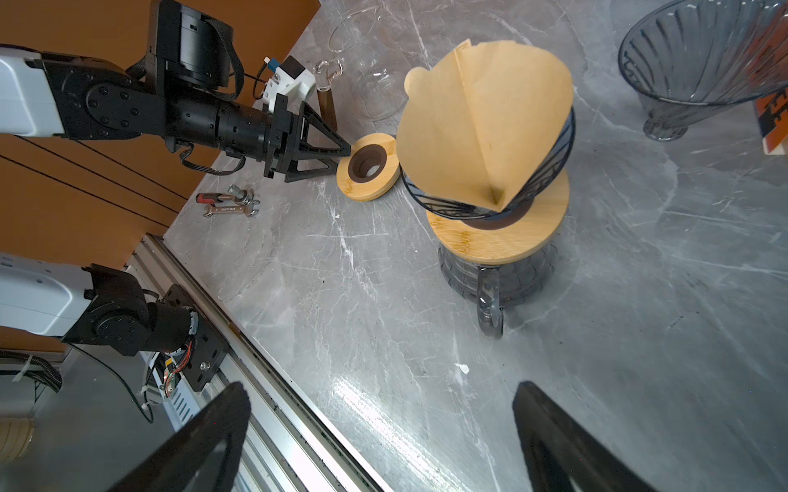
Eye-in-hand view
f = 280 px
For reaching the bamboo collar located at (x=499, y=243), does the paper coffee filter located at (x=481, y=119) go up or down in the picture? down
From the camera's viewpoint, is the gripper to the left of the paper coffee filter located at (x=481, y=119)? yes
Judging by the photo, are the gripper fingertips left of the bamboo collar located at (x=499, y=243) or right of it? left
